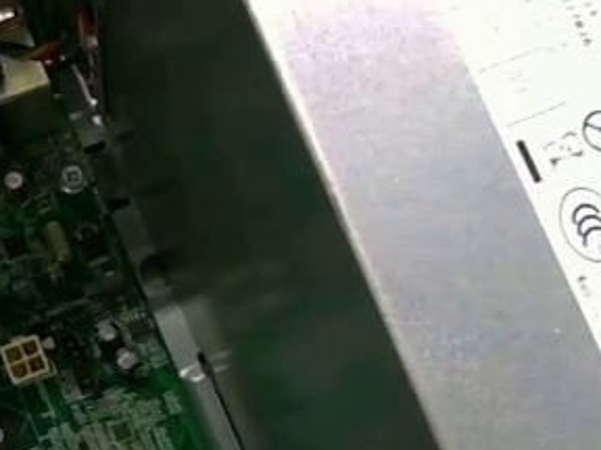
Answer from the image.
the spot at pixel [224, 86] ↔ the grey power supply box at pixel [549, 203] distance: 0.041 m.
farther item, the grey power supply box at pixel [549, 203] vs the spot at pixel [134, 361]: The spot at pixel [134, 361].
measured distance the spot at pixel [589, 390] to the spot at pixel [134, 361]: 0.139 m.
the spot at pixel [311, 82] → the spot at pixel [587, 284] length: 0.034 m.
